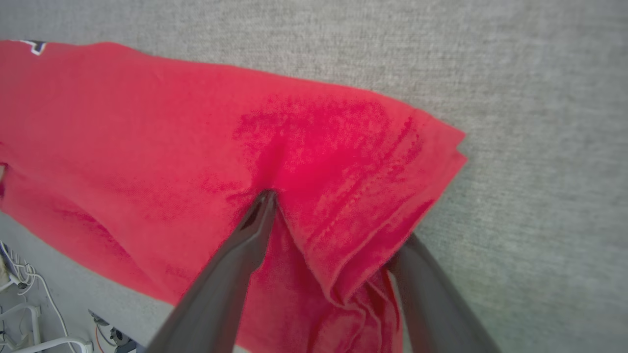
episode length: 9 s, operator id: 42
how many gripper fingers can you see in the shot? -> Two gripper fingers are visible.
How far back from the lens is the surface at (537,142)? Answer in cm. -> Around 7.1 cm
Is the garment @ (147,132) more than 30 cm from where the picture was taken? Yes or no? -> No
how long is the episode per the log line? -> The episode is 9 s long.
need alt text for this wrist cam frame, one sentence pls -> Two dark gripper fingers at a bunched piece of red cloth lying on a grey surface.
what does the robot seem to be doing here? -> It looks like it's handling or folding a piece of red fabric.
